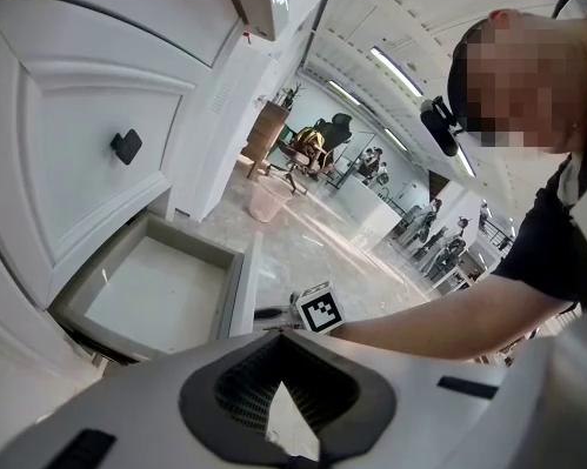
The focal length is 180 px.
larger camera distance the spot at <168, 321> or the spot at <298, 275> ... The spot at <298, 275>
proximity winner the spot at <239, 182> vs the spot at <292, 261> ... The spot at <292, 261>
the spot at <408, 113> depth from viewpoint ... 391 cm
